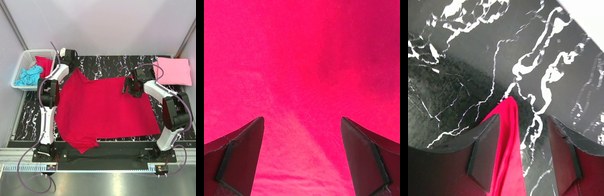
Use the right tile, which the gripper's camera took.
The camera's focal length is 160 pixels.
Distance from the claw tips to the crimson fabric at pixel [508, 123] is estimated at 3.3 cm.
